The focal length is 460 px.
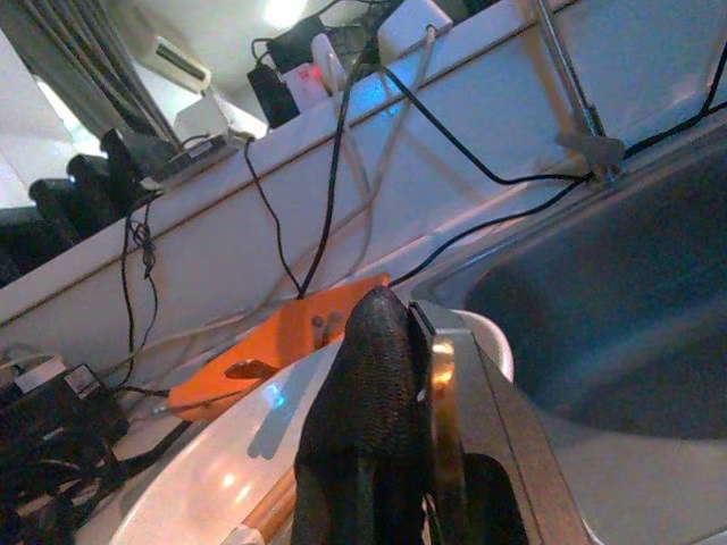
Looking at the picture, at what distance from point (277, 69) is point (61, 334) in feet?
1.479

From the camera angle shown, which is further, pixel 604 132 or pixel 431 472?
pixel 604 132

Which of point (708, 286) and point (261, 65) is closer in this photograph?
point (708, 286)

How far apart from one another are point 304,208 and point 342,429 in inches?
19.86

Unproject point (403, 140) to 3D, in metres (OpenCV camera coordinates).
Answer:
(0.046, -0.158, 0.539)

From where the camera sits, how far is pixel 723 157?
0.461 meters

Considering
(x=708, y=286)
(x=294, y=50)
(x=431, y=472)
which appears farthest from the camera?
(x=294, y=50)

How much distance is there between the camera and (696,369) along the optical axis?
441 mm

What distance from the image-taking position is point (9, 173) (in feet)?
3.090

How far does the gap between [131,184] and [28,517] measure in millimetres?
388

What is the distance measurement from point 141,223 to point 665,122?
2.120ft

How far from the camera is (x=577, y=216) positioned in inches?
19.14

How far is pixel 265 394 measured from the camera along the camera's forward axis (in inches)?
9.57

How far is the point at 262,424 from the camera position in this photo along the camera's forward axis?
23.4 cm

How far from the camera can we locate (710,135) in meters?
0.482

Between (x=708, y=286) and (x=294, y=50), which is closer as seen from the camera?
(x=708, y=286)

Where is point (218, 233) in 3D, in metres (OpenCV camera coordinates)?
(-0.180, -0.050, 0.563)

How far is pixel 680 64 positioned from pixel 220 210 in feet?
1.894

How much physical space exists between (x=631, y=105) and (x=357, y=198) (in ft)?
1.152

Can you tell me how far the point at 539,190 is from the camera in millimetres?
550

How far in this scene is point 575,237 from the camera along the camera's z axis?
483mm

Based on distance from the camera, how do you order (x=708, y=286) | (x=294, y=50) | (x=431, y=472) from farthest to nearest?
(x=294, y=50) > (x=708, y=286) > (x=431, y=472)

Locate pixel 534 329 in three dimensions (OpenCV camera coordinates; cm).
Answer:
(17.9, 5.9, 48.0)
